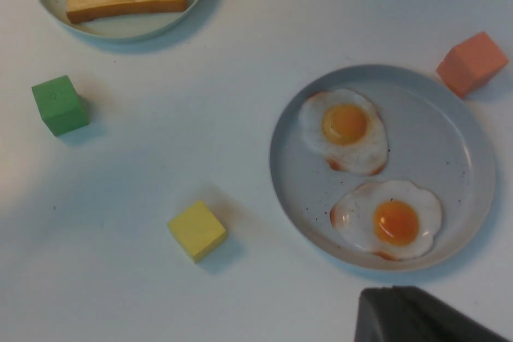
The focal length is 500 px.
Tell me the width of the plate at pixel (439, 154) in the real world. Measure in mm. 186 mm
